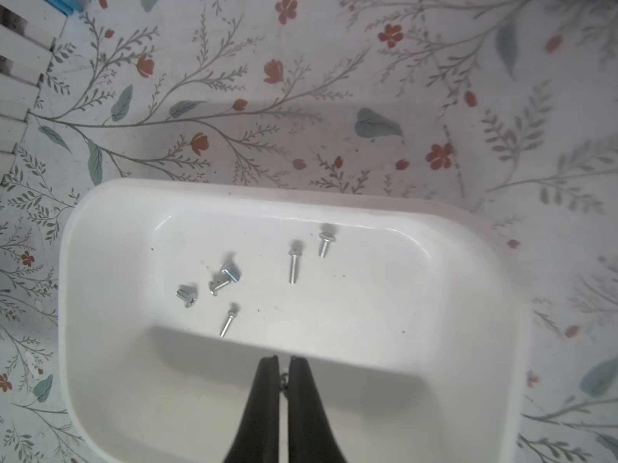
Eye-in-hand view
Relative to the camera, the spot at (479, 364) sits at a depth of 6in.
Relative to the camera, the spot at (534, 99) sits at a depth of 7in.
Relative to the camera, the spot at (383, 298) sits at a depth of 7in.
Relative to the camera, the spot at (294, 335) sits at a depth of 8in.
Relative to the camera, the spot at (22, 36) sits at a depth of 7in.
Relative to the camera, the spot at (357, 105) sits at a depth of 7in.
